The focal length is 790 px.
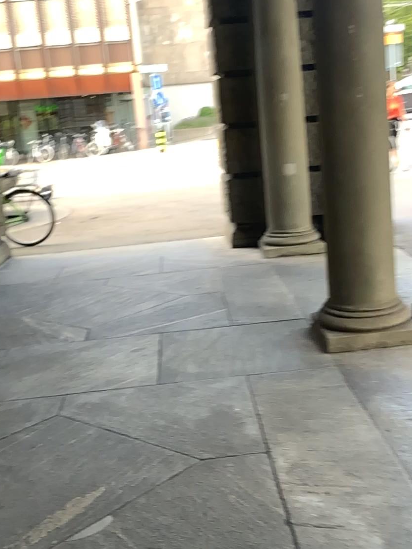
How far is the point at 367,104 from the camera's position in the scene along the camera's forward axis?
441 centimetres

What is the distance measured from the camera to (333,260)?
4.64 meters

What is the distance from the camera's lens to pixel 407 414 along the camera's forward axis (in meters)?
3.57

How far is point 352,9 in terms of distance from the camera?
4273 millimetres

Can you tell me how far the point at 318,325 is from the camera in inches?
182

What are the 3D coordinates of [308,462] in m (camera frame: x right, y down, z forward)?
(0.41, 0.76, 3.19)

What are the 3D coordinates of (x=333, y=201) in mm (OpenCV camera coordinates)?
(744, -430, 4553)

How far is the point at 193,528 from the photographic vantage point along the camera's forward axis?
9.11ft

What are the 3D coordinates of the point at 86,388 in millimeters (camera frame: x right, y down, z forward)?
(-639, 613, 4274)

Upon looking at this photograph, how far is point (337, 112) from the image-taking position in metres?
4.40

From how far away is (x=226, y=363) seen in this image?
4478 millimetres

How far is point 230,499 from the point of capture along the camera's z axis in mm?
2952
